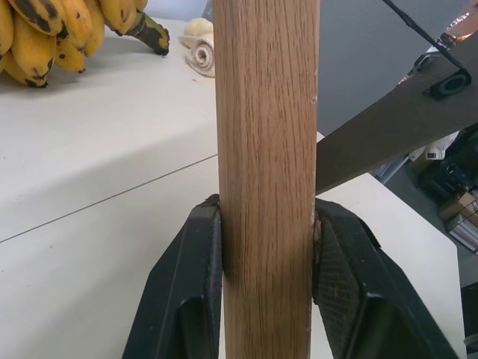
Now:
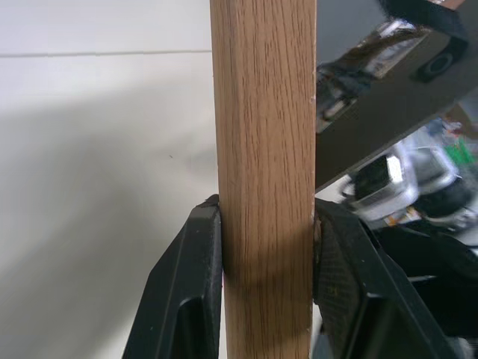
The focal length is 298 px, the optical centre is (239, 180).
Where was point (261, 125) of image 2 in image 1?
moved
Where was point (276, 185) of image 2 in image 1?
moved
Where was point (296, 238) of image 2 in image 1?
moved
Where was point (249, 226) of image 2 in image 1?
moved
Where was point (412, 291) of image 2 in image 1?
on the gripper
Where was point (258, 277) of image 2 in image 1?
moved
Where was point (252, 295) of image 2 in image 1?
moved
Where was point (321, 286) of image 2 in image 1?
on the gripper
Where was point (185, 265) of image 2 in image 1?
on the gripper
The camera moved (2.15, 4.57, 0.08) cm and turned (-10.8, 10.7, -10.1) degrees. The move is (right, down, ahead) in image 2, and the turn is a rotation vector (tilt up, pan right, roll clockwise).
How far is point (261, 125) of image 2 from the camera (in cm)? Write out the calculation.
In image 1: it moved, so can't triangulate
Depth by eye ≈ 8.3 cm
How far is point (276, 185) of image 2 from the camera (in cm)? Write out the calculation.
In image 1: it moved, so can't triangulate
Depth by eye ≈ 8.2 cm
